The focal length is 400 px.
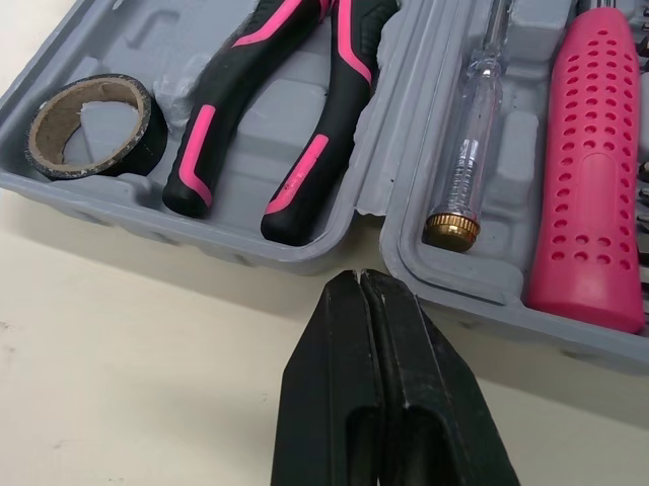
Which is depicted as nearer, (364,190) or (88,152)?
(364,190)

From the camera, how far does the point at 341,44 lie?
4.91 inches

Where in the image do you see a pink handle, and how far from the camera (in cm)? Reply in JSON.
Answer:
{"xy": [593, 172], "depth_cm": 10.2}

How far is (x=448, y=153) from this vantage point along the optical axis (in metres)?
0.112

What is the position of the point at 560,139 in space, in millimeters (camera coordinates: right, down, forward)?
(65, -29, 109)

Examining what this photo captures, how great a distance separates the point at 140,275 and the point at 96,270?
0.015 meters

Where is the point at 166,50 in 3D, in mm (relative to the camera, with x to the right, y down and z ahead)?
(-58, -71, 143)

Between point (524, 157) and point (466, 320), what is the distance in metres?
0.052

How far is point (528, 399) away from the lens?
0.096m

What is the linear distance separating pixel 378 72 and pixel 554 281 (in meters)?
0.081

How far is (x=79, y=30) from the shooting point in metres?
0.141

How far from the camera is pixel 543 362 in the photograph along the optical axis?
0.325 ft

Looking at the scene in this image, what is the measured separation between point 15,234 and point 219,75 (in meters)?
0.085

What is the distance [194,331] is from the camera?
110 mm

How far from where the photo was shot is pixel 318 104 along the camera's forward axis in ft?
0.412

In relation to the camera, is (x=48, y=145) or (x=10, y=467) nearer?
(x=10, y=467)

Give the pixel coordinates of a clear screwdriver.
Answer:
[472, 152]

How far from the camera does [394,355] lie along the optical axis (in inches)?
2.47
